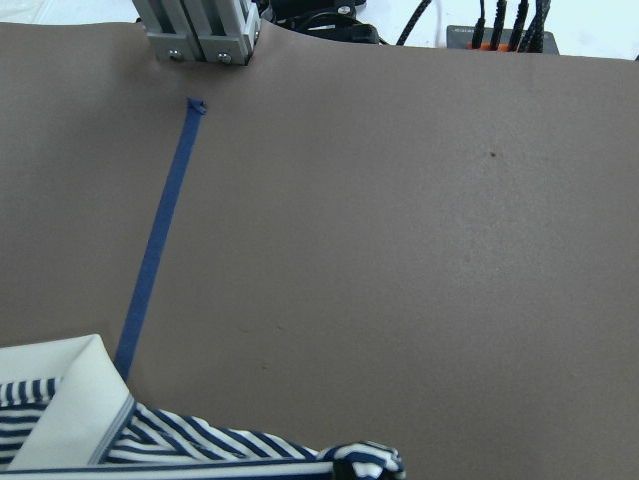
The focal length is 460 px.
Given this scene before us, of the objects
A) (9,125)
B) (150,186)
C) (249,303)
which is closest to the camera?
(249,303)

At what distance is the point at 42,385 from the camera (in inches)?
9.11

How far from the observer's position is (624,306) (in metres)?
0.235

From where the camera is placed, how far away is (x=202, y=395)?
9.10 inches

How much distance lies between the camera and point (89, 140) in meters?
0.292

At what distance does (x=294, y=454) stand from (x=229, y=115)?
200mm

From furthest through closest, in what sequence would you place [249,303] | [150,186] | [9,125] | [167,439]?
[9,125], [150,186], [249,303], [167,439]

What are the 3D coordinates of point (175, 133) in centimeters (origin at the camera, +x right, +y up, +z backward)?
(-9.1, 6.6, -29.0)

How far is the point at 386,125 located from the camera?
0.284 m

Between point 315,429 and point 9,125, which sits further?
point 9,125

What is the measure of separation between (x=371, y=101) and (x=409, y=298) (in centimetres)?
12.8

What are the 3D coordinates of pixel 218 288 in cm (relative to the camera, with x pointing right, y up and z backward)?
(-5.6, -2.7, -25.1)

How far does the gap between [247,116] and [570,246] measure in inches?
8.01

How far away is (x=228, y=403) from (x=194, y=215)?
10.7 cm

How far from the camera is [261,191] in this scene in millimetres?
272

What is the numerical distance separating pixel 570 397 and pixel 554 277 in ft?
0.197

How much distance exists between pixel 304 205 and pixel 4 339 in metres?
0.178

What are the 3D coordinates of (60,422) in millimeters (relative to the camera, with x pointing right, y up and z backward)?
(-126, -89, -222)

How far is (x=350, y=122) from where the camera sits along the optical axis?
0.286 meters

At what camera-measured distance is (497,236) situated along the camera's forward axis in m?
0.253

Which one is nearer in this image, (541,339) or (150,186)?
(541,339)

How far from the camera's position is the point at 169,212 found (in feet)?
0.886

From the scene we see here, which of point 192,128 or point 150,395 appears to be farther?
point 192,128
